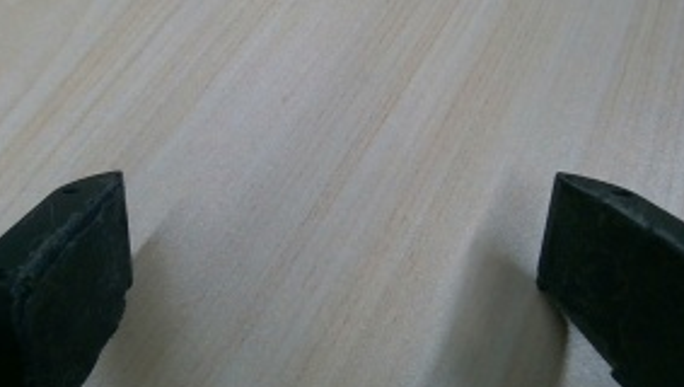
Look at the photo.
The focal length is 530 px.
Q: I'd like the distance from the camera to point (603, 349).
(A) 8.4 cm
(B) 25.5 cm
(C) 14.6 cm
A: (A) 8.4 cm
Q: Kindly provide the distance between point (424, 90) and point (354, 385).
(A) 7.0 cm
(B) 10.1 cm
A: (A) 7.0 cm
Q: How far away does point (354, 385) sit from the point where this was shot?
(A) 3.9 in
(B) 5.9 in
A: (A) 3.9 in
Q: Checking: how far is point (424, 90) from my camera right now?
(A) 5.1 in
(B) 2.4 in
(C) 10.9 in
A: (A) 5.1 in
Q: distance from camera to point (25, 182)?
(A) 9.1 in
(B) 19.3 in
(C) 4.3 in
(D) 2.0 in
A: (C) 4.3 in
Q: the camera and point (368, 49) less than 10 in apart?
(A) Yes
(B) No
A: (A) Yes
